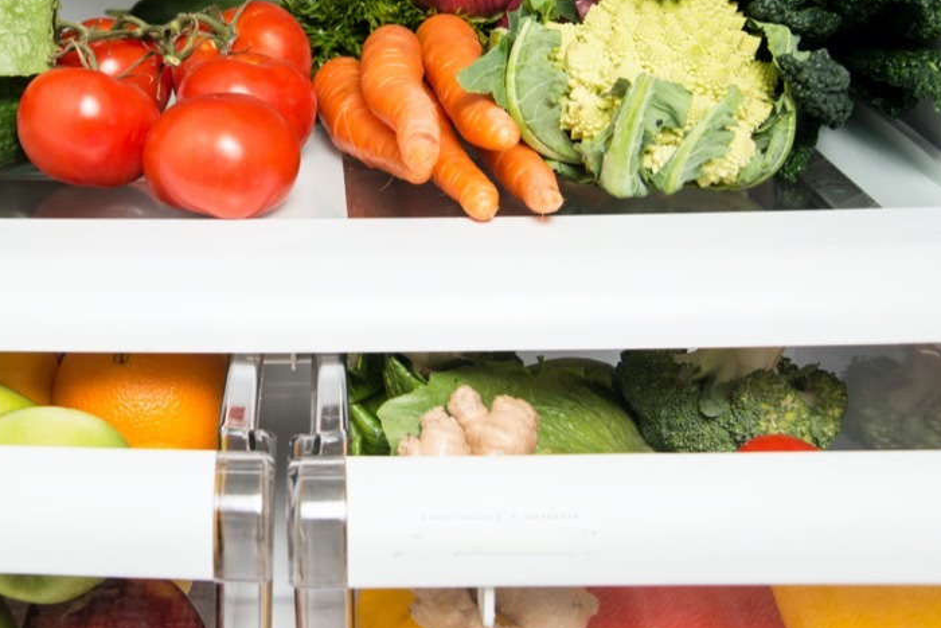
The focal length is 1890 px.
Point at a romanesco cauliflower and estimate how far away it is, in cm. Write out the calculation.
Location: (674, 57)
Endpoints: (561, 34), (773, 106)
Size in the image = √((773 − 561)² + (106 − 34)²) = 224 px
Physical size ≈ 10.1 cm
Distance from the camera = focal length × physical size ÷ size in the image = 1890 × 10.1 ÷ 224 = 85.2 cm
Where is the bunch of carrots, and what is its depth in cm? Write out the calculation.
Location: (432, 117)
Endpoints: (338, 57), (558, 207)
Size in the image = √((558 − 338)² + (207 − 57)²) = 266 px
Physical size ≈ 12.4 cm
Distance from the camera = focal length × physical size ÷ size in the image = 1890 × 12.4 ÷ 266 = 88.1 cm
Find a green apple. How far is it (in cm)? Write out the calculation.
Location: (45, 436)
Endpoints: (36, 603), (50, 405)
Size in the image = √((50 − 36)² + (603 − 405)²) = 198 px
Physical size ≈ 8.1 cm
Distance from the camera = focal length × physical size ÷ size in the image = 1890 × 8.1 ÷ 198 = 77.3 cm
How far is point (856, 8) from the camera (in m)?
0.858
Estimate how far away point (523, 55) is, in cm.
84.5
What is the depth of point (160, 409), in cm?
82.1
